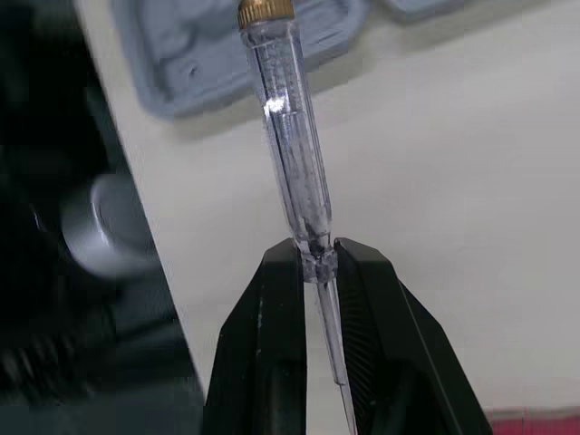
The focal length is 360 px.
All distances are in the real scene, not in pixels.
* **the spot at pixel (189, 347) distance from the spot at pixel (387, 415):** 166 millimeters.
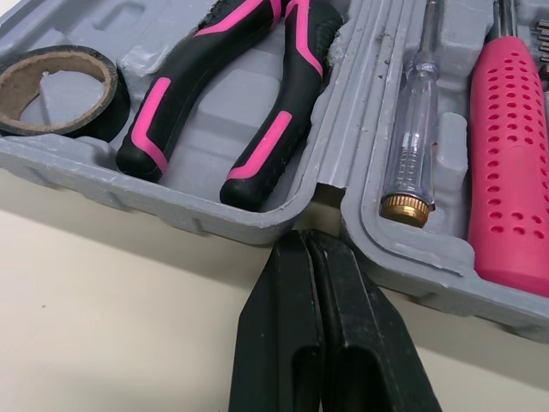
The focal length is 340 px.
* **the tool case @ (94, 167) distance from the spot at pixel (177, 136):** 29 millimeters.
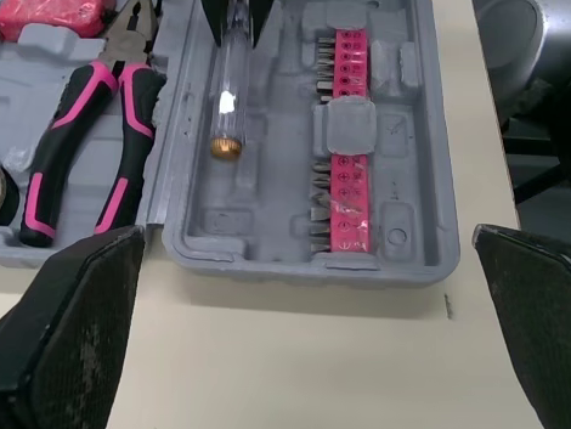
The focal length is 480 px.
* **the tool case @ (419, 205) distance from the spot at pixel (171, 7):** 171 millimeters.
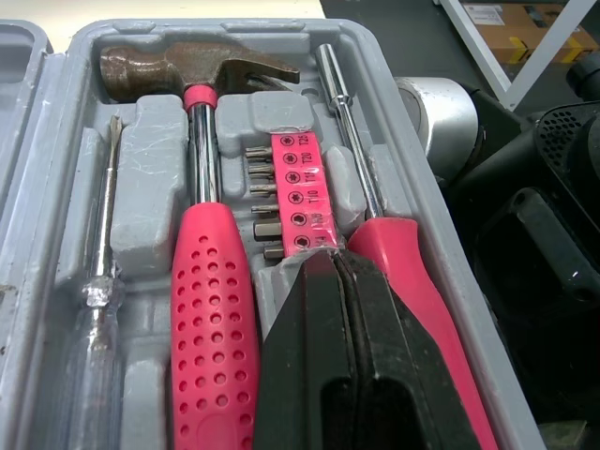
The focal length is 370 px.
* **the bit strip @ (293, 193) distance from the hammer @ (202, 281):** 37 millimeters.
